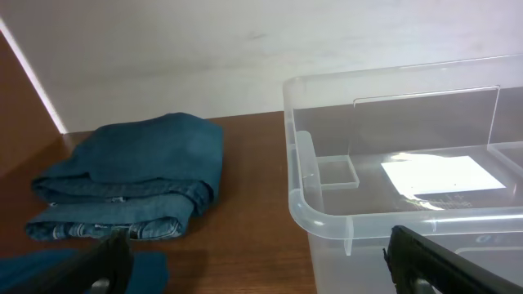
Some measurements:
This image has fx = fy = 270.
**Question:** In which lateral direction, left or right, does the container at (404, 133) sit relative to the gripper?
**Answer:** For the container at (404, 133), it's right.

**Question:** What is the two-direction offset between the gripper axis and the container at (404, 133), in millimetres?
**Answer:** To line the gripper up with the container at (404, 133) in its own frame, it should move 214 millimetres to the right and 84 millimetres down.

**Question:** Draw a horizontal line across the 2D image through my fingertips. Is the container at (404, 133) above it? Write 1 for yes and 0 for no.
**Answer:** 1.

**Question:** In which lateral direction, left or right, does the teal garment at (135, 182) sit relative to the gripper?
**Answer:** For the teal garment at (135, 182), it's left.

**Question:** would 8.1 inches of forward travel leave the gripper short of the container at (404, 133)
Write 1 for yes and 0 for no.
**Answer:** 1

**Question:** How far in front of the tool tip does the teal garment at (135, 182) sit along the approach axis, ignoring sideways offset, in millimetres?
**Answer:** Close to 228 millimetres.

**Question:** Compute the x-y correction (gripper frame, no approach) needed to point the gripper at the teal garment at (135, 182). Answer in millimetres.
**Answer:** Move 171 millimetres to the left and 127 millimetres down.

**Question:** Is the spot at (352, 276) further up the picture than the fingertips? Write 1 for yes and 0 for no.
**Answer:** 0.

